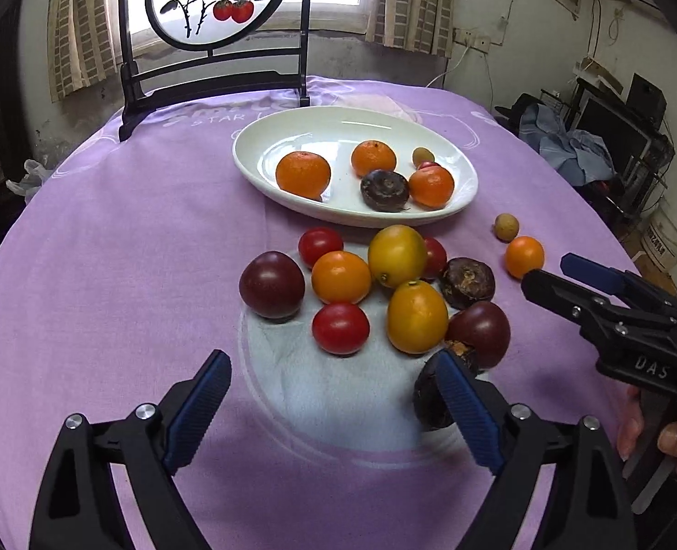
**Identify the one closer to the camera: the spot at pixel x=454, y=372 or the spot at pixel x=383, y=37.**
spot at pixel x=454, y=372

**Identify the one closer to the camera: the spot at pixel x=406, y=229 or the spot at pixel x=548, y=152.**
spot at pixel x=406, y=229

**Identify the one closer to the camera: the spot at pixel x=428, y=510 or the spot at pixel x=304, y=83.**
spot at pixel x=428, y=510

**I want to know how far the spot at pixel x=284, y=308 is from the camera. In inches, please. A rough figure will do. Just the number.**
6

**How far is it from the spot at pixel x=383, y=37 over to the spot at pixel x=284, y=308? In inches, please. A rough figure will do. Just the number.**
40

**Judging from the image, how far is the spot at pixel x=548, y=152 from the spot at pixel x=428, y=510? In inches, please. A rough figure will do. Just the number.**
45

